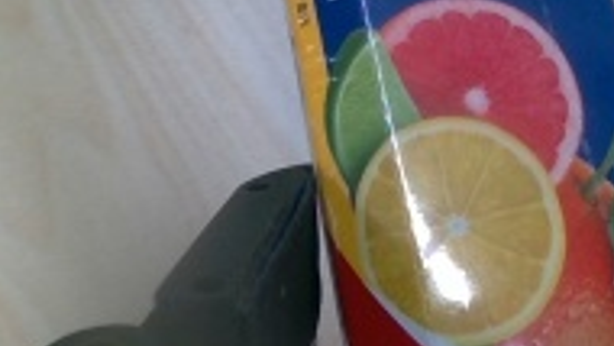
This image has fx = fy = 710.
<question>Of the two, pixel <473, 50> and pixel <21, 101>, which is closest to the camera?</question>
<answer>pixel <473, 50></answer>
<question>How far does the camera sit from pixel <515, 189> (meters)?</question>
<answer>Close to 0.075 metres.</answer>
<question>How far back from the lens is pixel <473, 105> (meters)?</question>
<answer>I'd say 0.079 metres.</answer>
